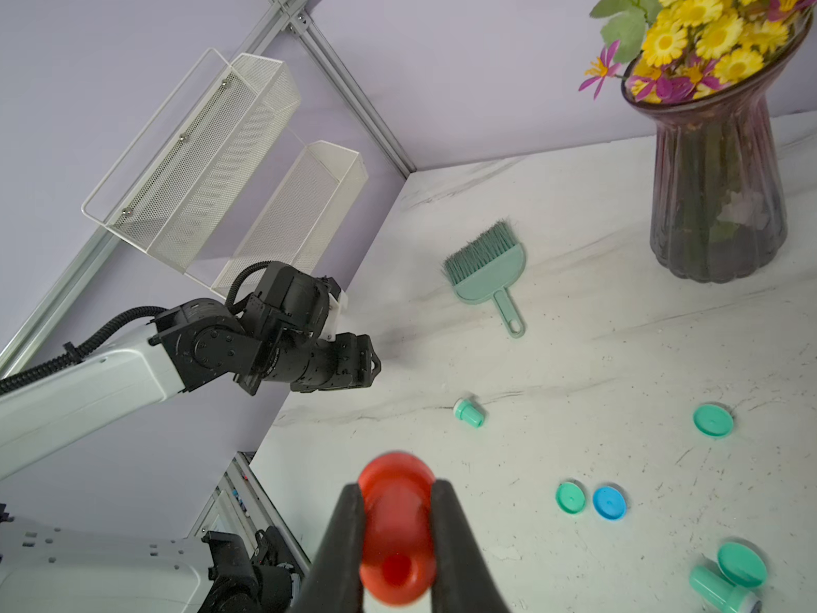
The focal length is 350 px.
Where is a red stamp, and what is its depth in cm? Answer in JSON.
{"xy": [394, 538], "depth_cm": 7.2}
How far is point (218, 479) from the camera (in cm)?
72.8
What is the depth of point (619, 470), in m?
0.33
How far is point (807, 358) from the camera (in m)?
0.29
